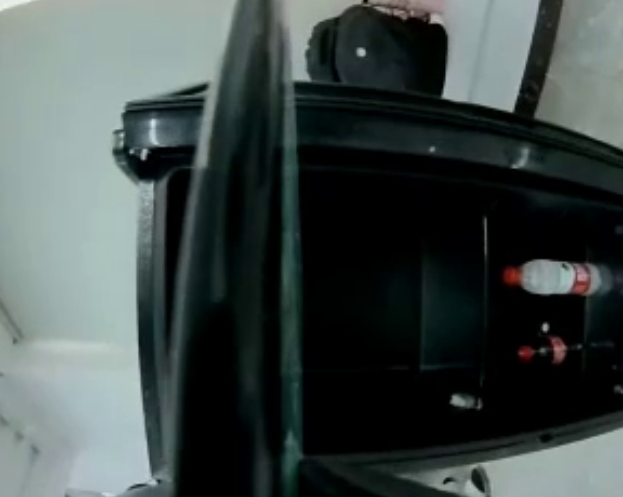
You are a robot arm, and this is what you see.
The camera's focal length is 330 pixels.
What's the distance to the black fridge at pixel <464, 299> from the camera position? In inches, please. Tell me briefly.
25.3 inches from the camera.

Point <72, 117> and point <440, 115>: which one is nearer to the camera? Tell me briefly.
Point <440, 115>, it seems.

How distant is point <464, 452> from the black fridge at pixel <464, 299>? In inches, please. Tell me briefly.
roughly 14.5 inches

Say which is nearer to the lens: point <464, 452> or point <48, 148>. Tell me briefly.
Point <464, 452> is nearer.

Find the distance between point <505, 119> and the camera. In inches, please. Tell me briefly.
13.3 inches or so.

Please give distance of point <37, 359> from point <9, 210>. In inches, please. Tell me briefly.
Close to 37.2 inches.

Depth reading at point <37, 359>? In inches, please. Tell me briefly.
59.4 inches, roughly.

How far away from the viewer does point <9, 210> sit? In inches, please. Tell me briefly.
The camera is 46.2 inches from point <9, 210>.

